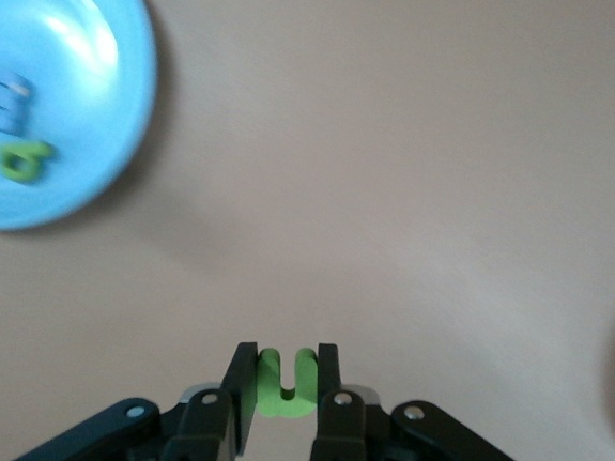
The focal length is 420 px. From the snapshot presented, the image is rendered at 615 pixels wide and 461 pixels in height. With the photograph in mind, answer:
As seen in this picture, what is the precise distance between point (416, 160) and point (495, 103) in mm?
67

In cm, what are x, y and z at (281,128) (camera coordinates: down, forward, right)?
(-6.7, 27.5, -1.7)

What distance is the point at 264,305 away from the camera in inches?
11.23

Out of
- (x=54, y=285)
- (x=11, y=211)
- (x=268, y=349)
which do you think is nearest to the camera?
(x=268, y=349)

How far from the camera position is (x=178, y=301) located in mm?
283

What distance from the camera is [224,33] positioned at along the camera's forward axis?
10.54 inches

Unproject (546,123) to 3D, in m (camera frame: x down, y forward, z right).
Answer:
(-0.073, 0.279, 0.164)

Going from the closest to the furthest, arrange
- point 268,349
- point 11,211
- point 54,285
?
point 268,349 < point 11,211 < point 54,285

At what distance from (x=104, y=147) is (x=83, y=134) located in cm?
2.0

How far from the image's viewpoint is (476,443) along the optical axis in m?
0.098

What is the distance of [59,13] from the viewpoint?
25.9 cm

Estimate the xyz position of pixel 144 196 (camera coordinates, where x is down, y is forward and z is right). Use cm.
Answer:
(-2.3, 27.6, -10.8)

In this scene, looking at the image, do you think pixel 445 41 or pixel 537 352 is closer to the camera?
pixel 445 41

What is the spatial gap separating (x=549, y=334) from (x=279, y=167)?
0.225 m

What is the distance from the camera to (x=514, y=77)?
276mm

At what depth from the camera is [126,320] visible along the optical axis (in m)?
0.283

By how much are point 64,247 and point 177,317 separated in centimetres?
8.8

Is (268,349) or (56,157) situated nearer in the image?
(268,349)

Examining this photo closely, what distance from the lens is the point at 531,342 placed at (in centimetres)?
29.4

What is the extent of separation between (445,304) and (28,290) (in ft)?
0.934

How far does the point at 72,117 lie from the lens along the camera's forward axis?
265mm

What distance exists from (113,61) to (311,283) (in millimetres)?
192

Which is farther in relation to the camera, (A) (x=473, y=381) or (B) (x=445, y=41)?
(A) (x=473, y=381)
